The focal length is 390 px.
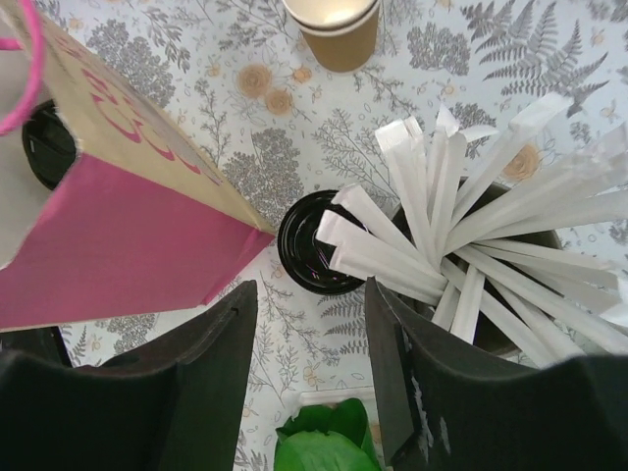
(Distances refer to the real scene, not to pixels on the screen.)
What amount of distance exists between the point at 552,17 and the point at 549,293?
1.039 feet

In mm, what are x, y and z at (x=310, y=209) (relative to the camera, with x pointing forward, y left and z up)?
(339, 3, 27)

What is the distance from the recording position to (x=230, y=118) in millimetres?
431

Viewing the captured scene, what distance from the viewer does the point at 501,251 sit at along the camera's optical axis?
0.24m

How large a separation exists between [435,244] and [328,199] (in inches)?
4.48

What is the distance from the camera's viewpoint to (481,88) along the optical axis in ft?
1.25

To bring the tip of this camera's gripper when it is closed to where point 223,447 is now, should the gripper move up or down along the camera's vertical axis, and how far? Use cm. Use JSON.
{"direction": "down", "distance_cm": 3.3}

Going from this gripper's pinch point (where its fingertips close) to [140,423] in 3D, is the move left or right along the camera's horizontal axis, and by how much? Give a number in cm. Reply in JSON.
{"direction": "left", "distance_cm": 2.3}

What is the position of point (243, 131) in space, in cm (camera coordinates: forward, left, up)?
(42.6, 7.8, 11.9)

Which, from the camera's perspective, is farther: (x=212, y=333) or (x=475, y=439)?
(x=212, y=333)

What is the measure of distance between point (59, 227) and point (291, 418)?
0.963 feet

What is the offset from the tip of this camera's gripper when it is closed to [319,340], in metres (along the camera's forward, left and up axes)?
(0.234, -0.006, -0.081)

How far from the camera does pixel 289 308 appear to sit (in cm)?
39.3

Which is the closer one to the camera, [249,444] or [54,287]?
[54,287]

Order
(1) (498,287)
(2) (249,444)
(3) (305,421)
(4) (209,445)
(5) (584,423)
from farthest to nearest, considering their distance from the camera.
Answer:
(2) (249,444)
(3) (305,421)
(1) (498,287)
(4) (209,445)
(5) (584,423)

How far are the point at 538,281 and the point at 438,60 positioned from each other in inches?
10.41

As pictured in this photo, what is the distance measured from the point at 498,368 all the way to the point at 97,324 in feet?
1.52

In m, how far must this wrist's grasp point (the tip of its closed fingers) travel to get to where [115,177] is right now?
0.10

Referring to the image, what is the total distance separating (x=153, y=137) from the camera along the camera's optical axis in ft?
0.81

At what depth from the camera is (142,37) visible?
1.532 ft

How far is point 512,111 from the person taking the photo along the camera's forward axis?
0.37 metres

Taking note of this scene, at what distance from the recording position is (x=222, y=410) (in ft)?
0.31

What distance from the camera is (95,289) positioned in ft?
0.69

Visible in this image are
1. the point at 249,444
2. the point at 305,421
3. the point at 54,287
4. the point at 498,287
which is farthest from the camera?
the point at 249,444

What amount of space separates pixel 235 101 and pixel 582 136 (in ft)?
1.16

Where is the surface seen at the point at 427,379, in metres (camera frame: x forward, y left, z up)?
(0.068, -0.020, -0.025)

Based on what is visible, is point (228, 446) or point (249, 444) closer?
point (228, 446)
